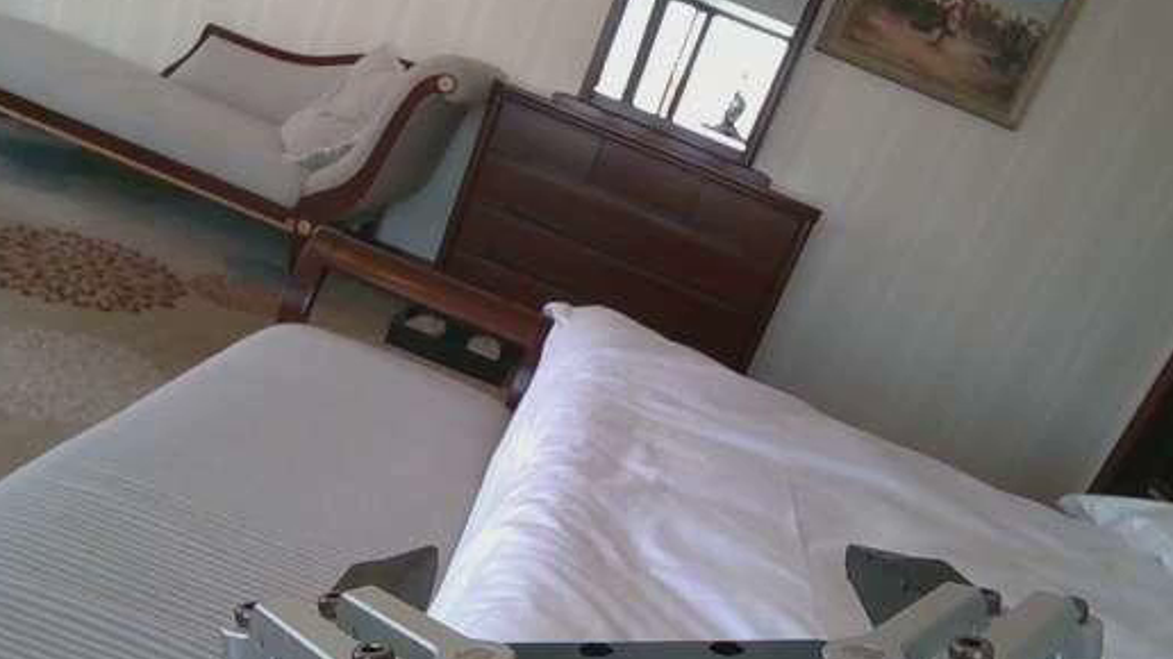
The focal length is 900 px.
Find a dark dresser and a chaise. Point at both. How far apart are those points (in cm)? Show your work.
Dark dresser: at (578, 210), depth ≈ 304.2 cm
Chaise: at (194, 126), depth ≈ 286.7 cm
Difference in the image plane ≈ 125.8 cm
Depth difference = 304.2 − 286.7 = 17.5 cm
Distance = √(difference in the image plane² + depth difference²) = √(125.8² + 17.5²) = 127.0 cm
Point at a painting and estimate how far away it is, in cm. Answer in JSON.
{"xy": [958, 5], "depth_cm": 319.9}
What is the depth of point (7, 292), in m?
2.196
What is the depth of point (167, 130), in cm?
281.8
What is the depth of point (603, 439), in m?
1.113
